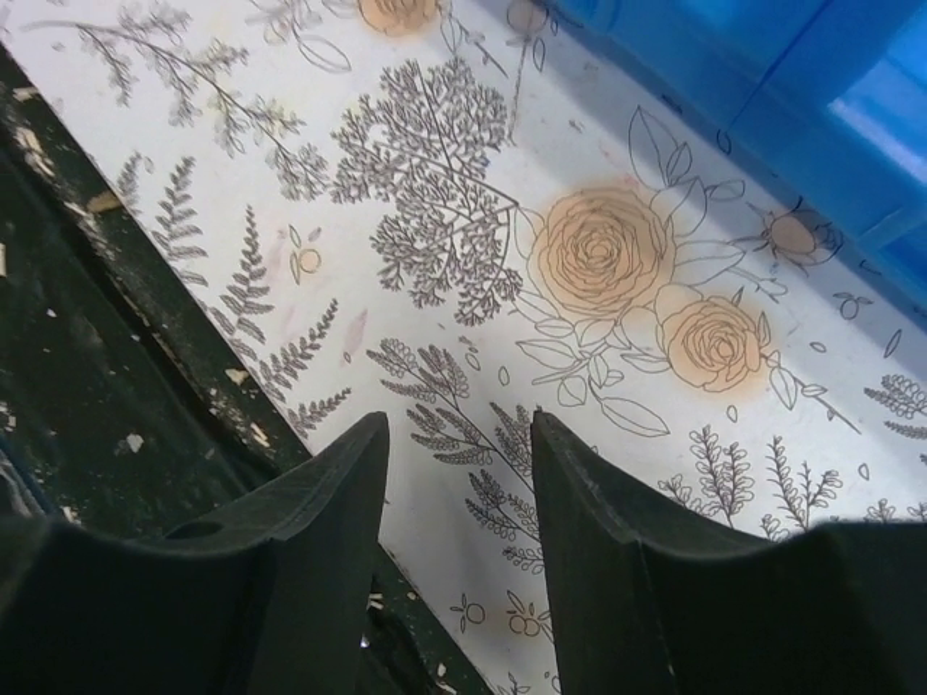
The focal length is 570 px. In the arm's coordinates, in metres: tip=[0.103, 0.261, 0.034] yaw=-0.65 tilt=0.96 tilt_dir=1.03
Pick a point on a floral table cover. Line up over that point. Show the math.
Floral table cover: pixel (432, 216)
Where the gripper would land: (471, 423)
Gap right in the picture ≈ -0.011 m
Gap up in the picture ≈ 0.063 m
Picture right, in the arm's axes = (cos(yaw), sin(yaw)) = (cos(-0.65), sin(-0.65)) = (0.796, -0.605)
Picture up, in the arm's axes = (-sin(yaw), cos(yaw)) = (0.605, 0.796)
Move = gap right × picture right + gap up × picture up = -0.011 × (0.796, -0.605) + 0.063 × (0.605, 0.796) = (0.029, 0.057) m
Target = tip + move = (0.103, 0.261) + (0.029, 0.057) = (0.132, 0.318) m
Distance to move = √(0.029² + 0.057²) = 0.064 m
Lined up before the move (within 0.02 m)? 0.064 ≥ 0.02, so no
